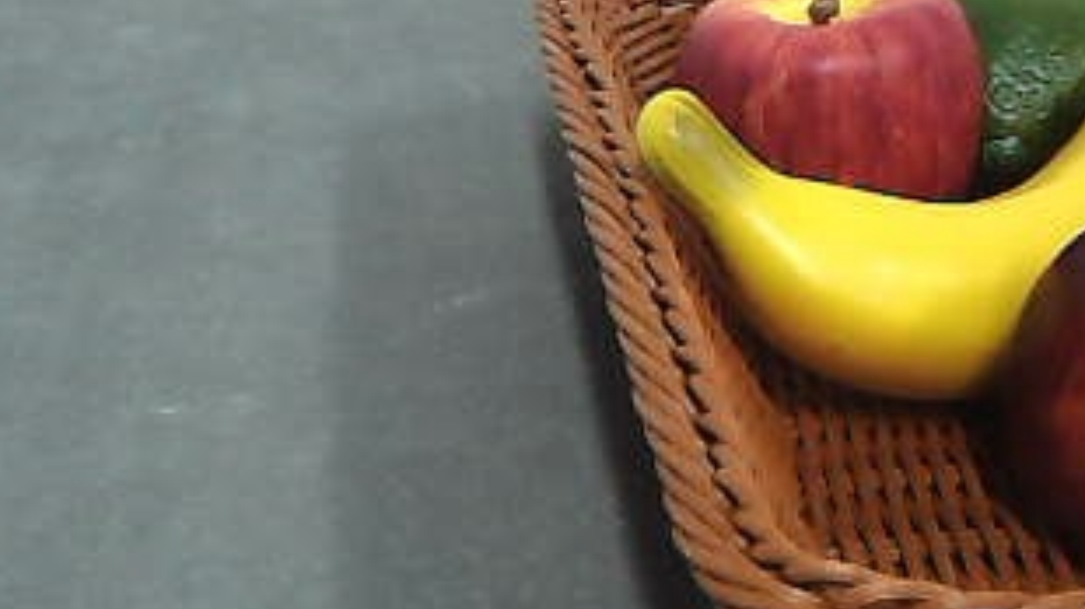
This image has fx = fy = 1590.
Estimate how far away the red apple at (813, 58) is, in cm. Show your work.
Actual size ≈ 6.6 cm
Edges: (686, 34), (982, 91)
Size in pixels = √((982 − 686)² + (91 − 34)²) = 301 px
Depth = focal length × actual size / size in pixels = 1590 × 6.6 / 301 = 34.9 cm
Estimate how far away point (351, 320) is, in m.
0.406
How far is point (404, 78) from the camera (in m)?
0.538
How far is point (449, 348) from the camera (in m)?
0.391
